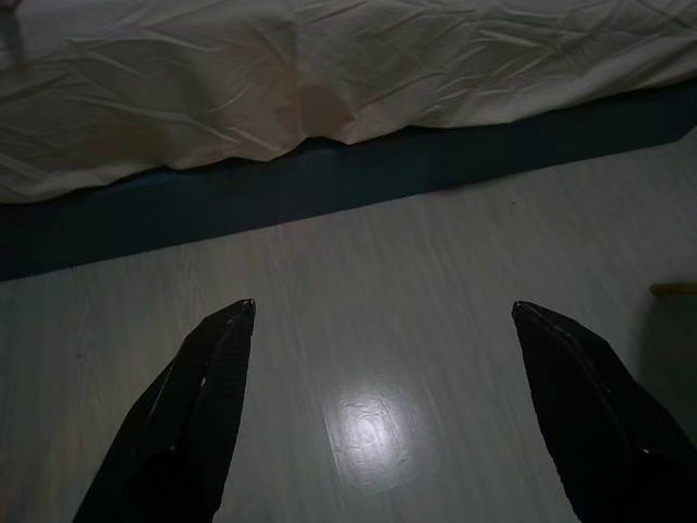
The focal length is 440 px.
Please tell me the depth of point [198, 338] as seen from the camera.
Roughly 8.6 centimetres from the viewpoint.
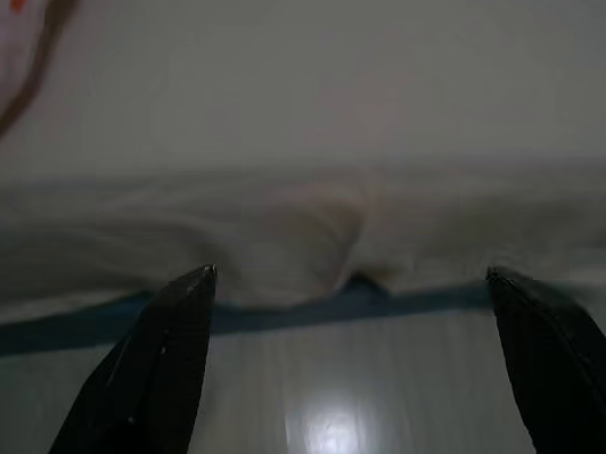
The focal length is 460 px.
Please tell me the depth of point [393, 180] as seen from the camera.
Roughly 33.7 centimetres from the viewpoint.
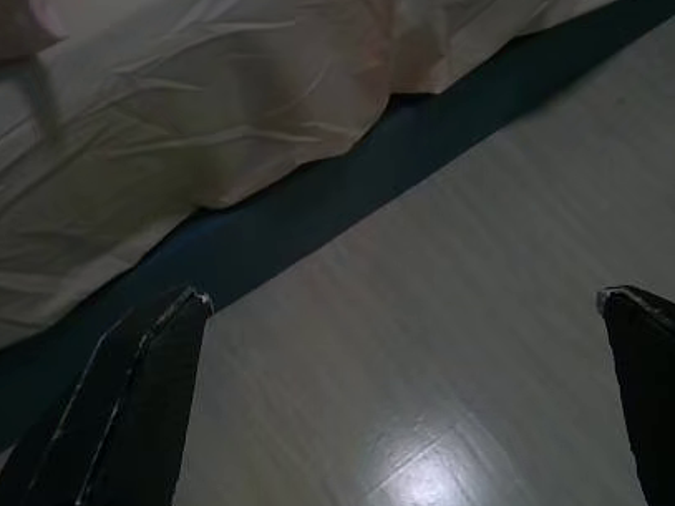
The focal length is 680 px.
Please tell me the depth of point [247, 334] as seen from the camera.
Roughly 85.2 centimetres from the viewpoint.
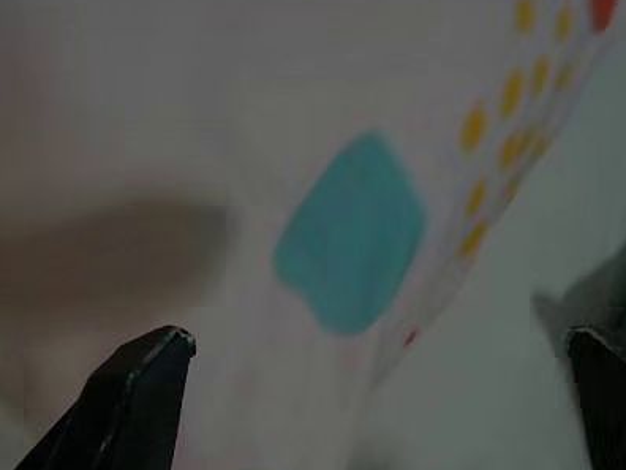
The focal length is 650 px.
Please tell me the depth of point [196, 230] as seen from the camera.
Roughly 15.0 centimetres from the viewpoint.
